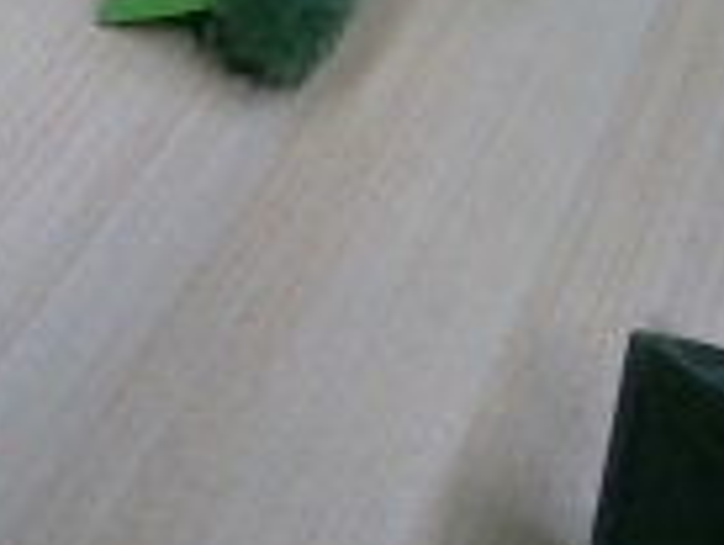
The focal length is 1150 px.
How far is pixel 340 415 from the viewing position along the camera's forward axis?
0.114 m

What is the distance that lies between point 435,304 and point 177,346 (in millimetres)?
27

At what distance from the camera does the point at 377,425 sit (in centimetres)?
11.4

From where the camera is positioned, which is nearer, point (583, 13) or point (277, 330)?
point (277, 330)

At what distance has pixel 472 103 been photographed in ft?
0.453

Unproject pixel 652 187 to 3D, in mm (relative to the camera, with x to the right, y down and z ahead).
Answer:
(30, -9, 137)

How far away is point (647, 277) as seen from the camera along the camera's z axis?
130mm

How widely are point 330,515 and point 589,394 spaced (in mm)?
30

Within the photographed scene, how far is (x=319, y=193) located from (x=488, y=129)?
0.022m

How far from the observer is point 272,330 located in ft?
0.384

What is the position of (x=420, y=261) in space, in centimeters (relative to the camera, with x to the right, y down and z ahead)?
(0.5, -0.1, 12.5)

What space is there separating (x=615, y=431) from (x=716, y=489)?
0.50 inches

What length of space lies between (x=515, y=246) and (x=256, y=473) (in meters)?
0.039

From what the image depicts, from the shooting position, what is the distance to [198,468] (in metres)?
0.108

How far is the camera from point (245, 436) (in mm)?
111

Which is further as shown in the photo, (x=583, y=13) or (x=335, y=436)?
(x=583, y=13)

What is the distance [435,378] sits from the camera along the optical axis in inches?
4.66

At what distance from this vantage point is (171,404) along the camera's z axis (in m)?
0.110

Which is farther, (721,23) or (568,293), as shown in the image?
(721,23)

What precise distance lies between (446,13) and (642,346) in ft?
0.207

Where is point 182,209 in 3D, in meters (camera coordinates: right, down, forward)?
(-0.019, -0.007, 0.122)
